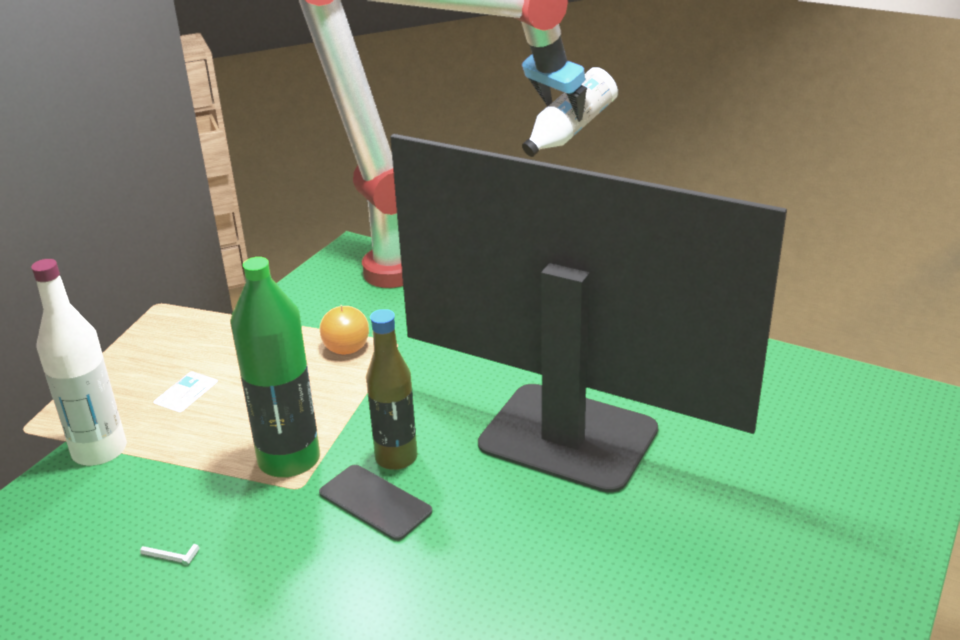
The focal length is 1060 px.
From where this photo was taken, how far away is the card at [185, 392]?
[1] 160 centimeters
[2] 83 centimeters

[1] 160 centimeters

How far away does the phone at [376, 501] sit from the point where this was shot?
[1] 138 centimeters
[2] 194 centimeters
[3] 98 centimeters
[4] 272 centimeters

[1] 138 centimeters

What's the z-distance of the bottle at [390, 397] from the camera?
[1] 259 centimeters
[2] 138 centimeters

[2] 138 centimeters

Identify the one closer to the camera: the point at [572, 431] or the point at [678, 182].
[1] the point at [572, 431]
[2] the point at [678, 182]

[1] the point at [572, 431]

